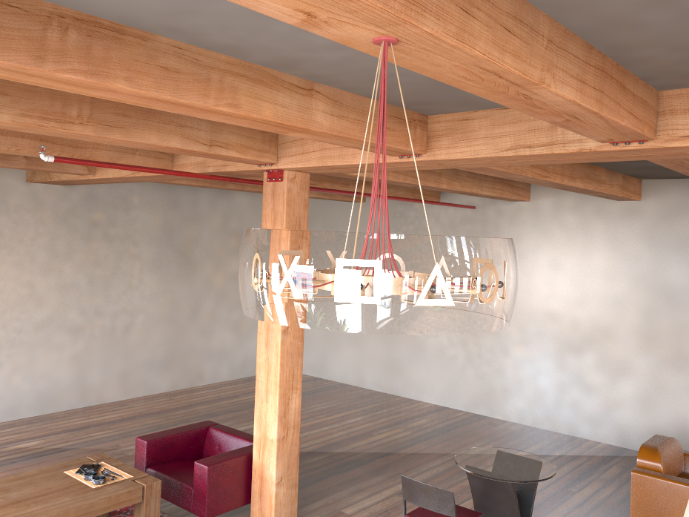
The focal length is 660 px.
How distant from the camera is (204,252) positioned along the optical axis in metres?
10.7

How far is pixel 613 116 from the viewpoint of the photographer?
3.01 meters

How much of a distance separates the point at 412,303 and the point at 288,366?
425 cm

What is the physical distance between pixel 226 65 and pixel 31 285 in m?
6.64

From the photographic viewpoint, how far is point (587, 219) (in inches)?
344

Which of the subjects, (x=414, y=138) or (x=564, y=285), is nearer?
(x=414, y=138)

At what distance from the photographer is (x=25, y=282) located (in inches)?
336

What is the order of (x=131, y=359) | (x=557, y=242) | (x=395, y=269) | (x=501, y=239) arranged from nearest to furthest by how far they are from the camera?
(x=395, y=269), (x=501, y=239), (x=557, y=242), (x=131, y=359)

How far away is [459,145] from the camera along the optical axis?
434 centimetres

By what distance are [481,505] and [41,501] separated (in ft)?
10.4

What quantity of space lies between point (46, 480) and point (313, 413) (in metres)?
4.71

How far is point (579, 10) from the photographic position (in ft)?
7.74

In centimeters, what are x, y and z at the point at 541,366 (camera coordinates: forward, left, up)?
(916, -271, -149)

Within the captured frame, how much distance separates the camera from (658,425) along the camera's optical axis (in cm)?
821

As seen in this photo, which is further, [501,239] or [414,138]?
[414,138]

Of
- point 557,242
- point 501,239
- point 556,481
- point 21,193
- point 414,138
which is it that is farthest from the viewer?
point 557,242

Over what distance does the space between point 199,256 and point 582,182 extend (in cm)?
624

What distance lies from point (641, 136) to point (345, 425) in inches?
251

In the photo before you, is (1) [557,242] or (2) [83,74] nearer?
(2) [83,74]

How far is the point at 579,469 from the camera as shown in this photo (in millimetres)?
7576

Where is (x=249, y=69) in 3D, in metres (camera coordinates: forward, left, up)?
(3.23, 0.48, 0.94)

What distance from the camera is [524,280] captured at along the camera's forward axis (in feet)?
30.5

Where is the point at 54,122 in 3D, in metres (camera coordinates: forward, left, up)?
(3.97, 1.78, 0.84)
